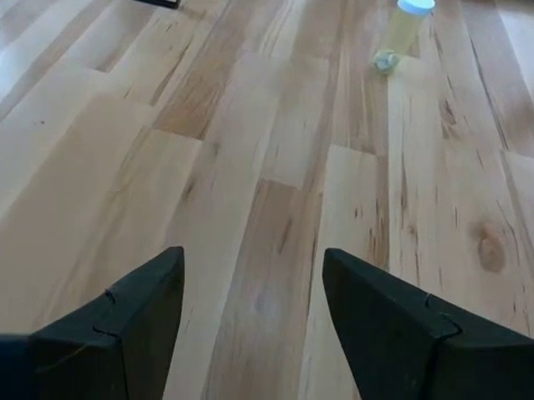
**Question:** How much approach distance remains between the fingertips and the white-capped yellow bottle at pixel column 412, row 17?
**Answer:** about 8.3 inches

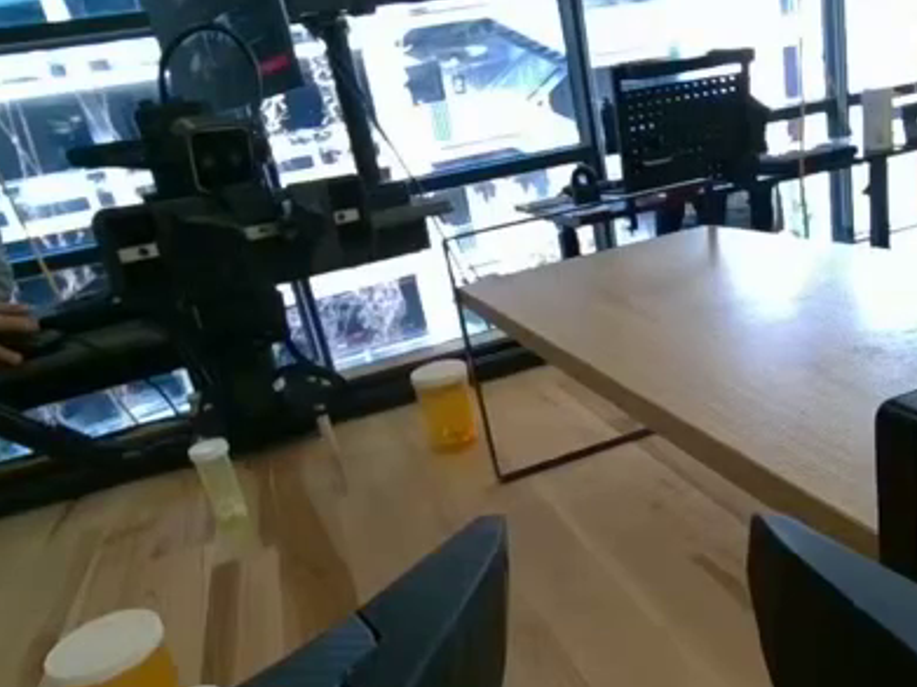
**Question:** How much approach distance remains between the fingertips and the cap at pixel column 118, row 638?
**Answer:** about 7.0 inches

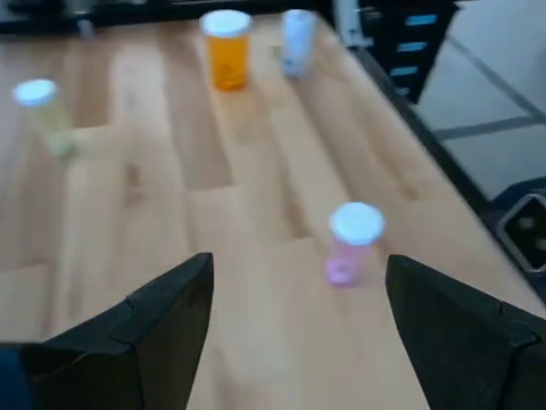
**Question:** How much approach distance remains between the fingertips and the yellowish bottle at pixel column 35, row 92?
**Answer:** about 7.3 inches

